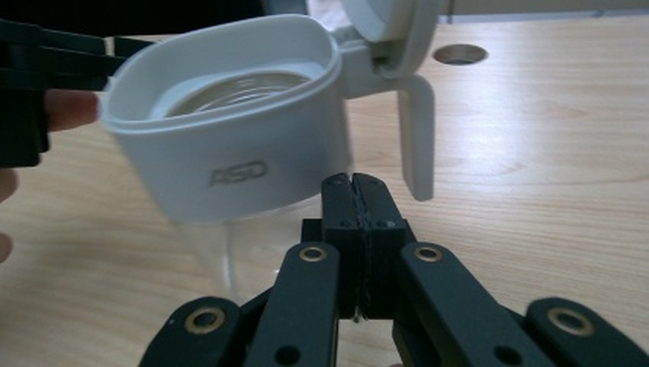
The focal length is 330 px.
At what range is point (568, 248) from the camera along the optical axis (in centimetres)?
15.6

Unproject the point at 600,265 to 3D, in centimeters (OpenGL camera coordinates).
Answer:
(12.4, -3.7, -14.7)

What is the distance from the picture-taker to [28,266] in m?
0.193

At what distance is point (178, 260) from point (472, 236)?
0.512 feet

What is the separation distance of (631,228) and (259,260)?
0.600 ft

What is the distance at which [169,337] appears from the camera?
52 mm

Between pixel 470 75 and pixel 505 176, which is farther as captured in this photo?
pixel 470 75

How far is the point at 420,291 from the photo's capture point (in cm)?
6.2

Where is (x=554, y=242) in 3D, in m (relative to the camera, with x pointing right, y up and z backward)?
(0.111, -0.029, -0.159)

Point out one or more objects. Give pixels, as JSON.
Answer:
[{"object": "collar", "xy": [230, 144]}, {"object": "white handle", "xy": [417, 133]}]

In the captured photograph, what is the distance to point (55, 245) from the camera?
20.2 centimetres

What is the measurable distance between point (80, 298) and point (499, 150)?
255 mm

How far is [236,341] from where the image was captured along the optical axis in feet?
0.179

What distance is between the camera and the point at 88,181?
9.76 inches

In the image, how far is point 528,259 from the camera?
15.4 centimetres

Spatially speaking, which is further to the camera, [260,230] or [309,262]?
[260,230]

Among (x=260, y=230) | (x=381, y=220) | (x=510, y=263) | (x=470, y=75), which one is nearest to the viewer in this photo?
(x=381, y=220)

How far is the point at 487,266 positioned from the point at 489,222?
28mm
